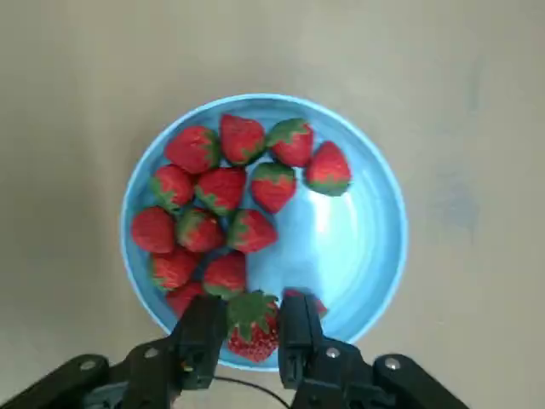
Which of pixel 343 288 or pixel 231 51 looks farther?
pixel 343 288

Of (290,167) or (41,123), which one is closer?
(290,167)

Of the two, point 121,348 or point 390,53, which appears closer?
point 390,53

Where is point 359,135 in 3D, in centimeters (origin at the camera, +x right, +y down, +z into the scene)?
(5.3, -4.6, 20.8)

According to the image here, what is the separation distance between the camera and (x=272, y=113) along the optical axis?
0.221 metres

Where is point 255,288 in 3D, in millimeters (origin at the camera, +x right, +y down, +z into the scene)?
(-15, 62, 253)

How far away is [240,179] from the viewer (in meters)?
0.223

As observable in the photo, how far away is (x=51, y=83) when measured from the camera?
236mm

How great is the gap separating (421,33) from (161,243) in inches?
8.88

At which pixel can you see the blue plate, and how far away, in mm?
(353, 231), 242 mm

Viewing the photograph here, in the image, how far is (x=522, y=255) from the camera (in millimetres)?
248

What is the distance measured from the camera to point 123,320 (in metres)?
0.269

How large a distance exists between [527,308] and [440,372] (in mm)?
85

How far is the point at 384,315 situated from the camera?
26.1cm

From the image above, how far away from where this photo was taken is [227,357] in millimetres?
244

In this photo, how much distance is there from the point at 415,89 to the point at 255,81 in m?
0.113

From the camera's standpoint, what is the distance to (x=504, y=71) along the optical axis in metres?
0.224

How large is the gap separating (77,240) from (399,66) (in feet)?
0.898
